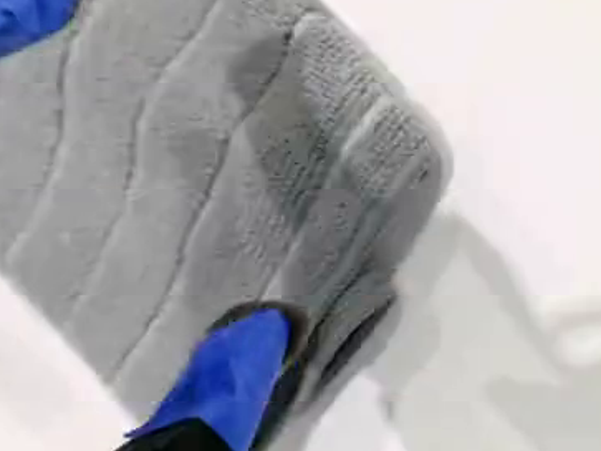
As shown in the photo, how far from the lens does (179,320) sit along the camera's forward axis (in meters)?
0.210

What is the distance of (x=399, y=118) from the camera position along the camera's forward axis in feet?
0.560

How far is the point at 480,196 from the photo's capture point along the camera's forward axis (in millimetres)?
171

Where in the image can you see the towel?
[161, 176]

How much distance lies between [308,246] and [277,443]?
6.3cm

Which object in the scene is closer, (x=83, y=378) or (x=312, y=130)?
(x=312, y=130)

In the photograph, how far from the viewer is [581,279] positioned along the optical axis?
166 mm

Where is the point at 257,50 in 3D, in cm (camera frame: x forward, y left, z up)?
(18.0, 1.0, 4.2)

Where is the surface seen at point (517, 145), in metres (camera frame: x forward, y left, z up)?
(0.164, -0.048, 0.018)

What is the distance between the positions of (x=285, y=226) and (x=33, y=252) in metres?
0.085

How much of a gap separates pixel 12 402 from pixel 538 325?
0.172 metres

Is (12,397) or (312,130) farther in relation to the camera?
(12,397)

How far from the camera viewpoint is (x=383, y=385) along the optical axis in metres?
0.194

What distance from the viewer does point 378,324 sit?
0.191 m

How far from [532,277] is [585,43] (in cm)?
5.3

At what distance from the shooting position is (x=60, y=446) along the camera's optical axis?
24.7 centimetres

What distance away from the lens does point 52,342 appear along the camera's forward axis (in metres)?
0.235

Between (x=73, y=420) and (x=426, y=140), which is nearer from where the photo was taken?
(x=426, y=140)
